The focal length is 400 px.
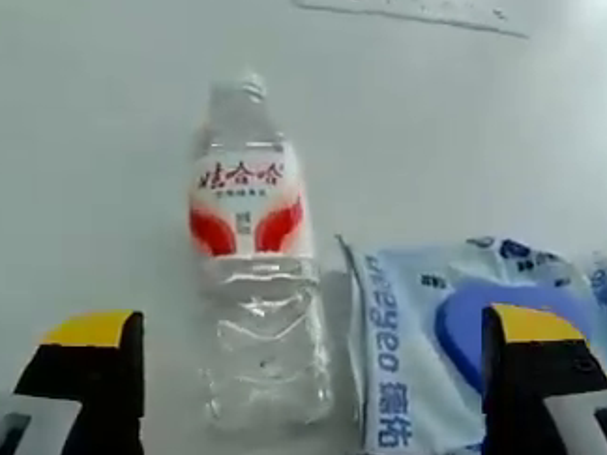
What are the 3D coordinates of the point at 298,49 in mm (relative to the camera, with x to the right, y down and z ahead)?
(-4, -135, 280)

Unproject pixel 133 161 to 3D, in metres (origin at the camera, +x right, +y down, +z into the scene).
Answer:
(-0.098, -0.034, 0.212)

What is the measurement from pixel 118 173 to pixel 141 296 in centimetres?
7.3

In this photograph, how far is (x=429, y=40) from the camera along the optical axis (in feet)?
1.06

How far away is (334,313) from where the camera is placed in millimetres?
198

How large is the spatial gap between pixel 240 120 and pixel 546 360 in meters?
0.15

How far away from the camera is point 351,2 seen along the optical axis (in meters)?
0.33

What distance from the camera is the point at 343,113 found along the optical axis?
0.26 m

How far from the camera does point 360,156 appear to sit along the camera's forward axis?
0.804 feet

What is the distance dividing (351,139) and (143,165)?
0.429 feet

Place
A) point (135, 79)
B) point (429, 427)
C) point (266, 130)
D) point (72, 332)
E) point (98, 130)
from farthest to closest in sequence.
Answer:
point (135, 79) → point (98, 130) → point (266, 130) → point (429, 427) → point (72, 332)

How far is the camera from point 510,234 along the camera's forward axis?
0.24 m

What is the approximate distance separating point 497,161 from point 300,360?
0.699 ft

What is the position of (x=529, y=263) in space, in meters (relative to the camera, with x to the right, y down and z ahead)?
(0.142, 0.029, 0.224)

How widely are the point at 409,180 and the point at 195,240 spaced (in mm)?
147

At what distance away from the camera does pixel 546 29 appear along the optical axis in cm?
40.3

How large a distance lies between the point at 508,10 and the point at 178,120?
431 mm

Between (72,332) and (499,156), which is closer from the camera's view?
(72,332)

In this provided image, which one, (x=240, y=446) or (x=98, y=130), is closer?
(x=240, y=446)

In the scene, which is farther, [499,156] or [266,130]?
[499,156]

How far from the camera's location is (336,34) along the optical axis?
29.8cm

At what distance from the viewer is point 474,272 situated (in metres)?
0.21

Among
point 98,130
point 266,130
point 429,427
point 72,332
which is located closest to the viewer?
point 72,332
